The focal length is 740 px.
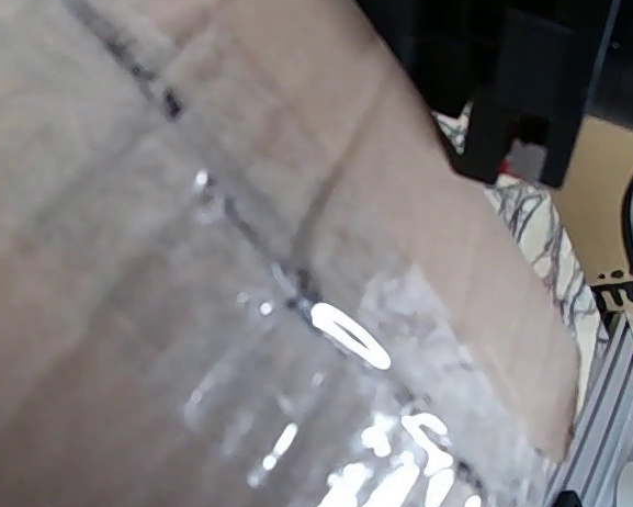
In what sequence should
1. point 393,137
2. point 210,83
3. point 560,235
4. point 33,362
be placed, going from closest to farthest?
point 33,362 → point 210,83 → point 393,137 → point 560,235

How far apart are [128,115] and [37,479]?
0.05 m

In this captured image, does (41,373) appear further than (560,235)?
No

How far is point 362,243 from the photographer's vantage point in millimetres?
120

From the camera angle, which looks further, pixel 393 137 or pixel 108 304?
pixel 393 137

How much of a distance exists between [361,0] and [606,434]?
53.2 centimetres

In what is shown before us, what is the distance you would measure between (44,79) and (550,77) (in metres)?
0.09

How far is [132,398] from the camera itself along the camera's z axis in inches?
3.33

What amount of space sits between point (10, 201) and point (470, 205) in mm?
95

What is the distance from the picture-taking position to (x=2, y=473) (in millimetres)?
71

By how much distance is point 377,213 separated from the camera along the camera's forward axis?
0.12 metres

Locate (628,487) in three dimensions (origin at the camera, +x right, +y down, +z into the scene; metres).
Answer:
(0.267, 0.193, 0.559)

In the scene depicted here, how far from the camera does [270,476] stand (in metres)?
0.10

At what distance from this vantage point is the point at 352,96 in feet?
0.42

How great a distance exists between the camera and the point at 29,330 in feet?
0.25

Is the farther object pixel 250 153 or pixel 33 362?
pixel 250 153

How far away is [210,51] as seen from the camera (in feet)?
0.34

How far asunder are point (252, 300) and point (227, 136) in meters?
0.02

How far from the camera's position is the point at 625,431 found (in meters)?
0.61

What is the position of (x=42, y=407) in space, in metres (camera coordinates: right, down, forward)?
(-0.031, 0.017, 0.076)

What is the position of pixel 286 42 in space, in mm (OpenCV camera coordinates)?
(-5, -35, 118)

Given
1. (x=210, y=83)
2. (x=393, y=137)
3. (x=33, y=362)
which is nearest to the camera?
(x=33, y=362)
